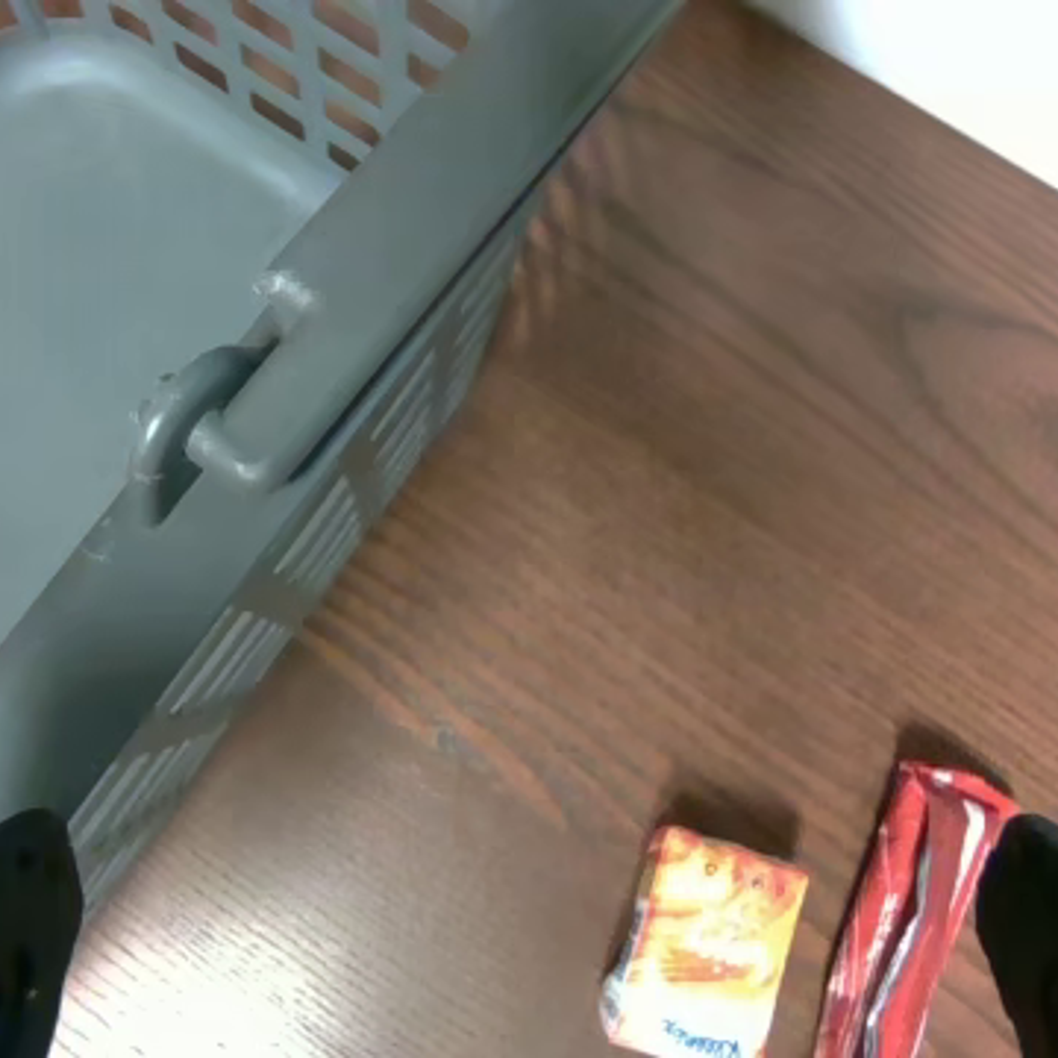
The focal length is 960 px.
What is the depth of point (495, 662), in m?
0.370
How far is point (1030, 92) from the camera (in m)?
0.393
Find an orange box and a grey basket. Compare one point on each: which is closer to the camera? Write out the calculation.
Orange box: at (695, 983), depth ≈ 32.2 cm
Grey basket: at (27, 354), depth ≈ 37.6 cm
Compare the depths: 32.2 < 37.6
Closer: orange box
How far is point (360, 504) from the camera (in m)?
0.287
